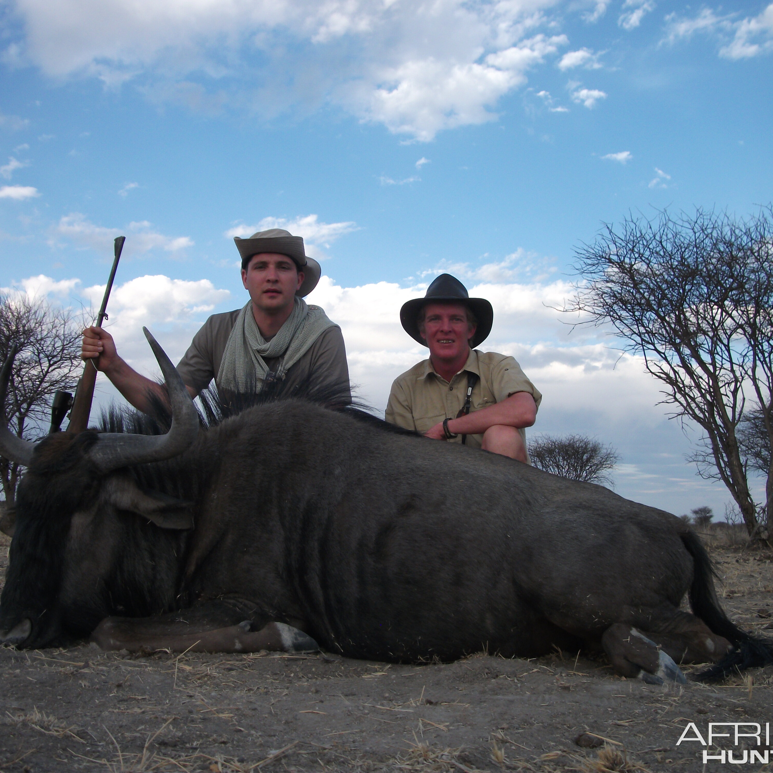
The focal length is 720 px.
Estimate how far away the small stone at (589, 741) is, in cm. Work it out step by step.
Opposite edges: (575, 736), (603, 745)
Actual size ≈ 8.9 cm
Size in pixels = √((603 - 575)² + (745 - 736)²) = 29 px
Depth = focal length × actual size / size in pixels = 720 × 8.9 / 29 = 221.0 cm
